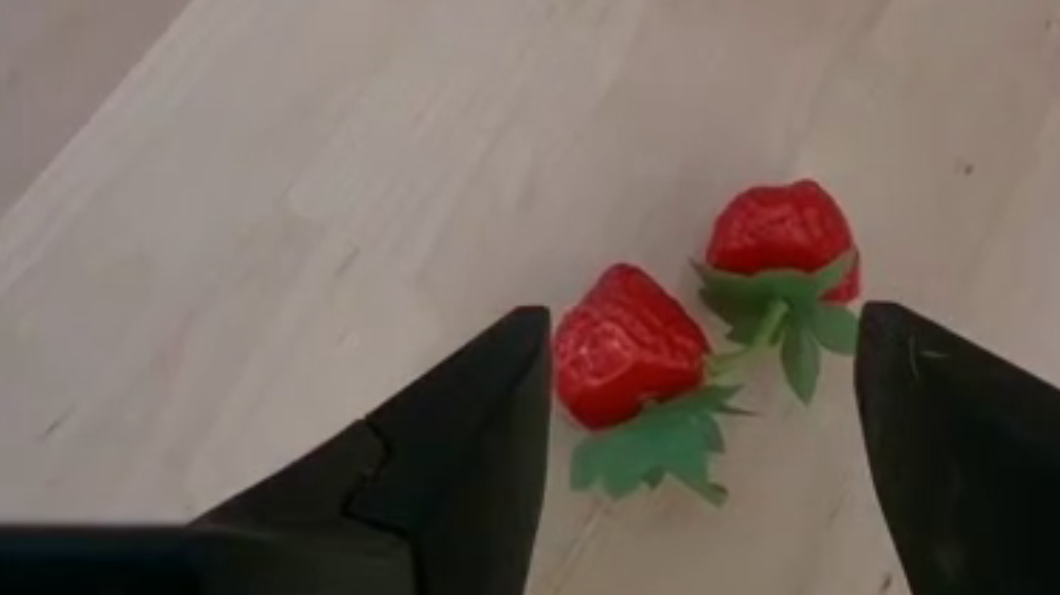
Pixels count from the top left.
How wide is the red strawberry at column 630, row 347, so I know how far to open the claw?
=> 2.9 centimeters
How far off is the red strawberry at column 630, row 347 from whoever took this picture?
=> 17.2 centimeters
